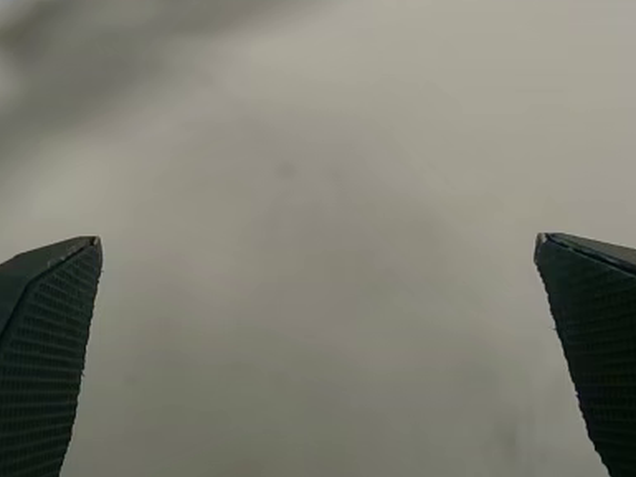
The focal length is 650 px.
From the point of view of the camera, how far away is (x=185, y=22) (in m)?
0.266

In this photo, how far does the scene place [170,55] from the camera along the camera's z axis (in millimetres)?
258

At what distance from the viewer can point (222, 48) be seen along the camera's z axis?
0.255 m

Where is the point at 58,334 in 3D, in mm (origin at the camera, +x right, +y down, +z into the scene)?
(-33, 12, 81)

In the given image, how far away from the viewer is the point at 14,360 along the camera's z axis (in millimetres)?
65

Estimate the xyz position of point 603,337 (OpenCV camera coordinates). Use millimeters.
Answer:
(37, 13, 90)

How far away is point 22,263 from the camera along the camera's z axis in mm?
81

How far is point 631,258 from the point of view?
89 millimetres

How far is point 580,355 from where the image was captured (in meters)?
0.095

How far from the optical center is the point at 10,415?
64 millimetres

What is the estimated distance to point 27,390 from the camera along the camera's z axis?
69 mm
